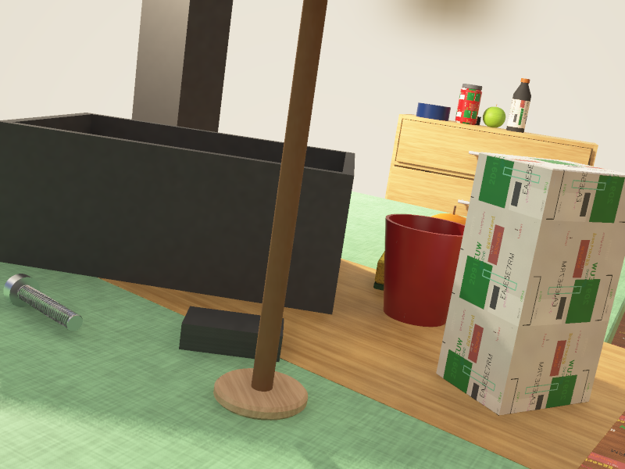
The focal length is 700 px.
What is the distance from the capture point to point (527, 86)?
2.358 meters

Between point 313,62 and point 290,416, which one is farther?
point 290,416

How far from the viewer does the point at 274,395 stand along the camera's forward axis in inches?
16.26

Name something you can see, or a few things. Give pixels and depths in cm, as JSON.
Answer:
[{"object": "block", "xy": [222, 332], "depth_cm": 47.5}, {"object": "box", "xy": [533, 282], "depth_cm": 43.0}, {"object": "bolt", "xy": [30, 295], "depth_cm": 49.6}, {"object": "cup", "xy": [419, 267], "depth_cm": 58.2}]

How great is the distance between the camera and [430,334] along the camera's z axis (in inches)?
22.89

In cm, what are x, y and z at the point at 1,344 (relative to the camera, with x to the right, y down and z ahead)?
(-19.8, 7.0, 44.5)

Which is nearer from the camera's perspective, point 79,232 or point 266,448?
point 266,448

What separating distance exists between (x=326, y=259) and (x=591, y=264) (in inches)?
8.44

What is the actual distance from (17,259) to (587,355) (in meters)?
0.462

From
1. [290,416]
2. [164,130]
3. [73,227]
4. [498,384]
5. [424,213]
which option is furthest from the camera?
[424,213]

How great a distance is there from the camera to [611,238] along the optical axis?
45.6 centimetres

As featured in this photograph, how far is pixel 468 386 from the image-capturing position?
47.1 cm

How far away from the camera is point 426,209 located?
1238mm

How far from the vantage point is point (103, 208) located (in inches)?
23.20

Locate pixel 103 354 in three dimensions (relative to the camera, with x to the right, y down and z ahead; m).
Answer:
(-0.135, 0.077, 0.453)

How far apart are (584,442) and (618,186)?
0.161 m

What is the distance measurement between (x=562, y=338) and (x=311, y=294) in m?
0.213

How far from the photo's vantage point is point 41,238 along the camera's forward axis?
59.8 centimetres
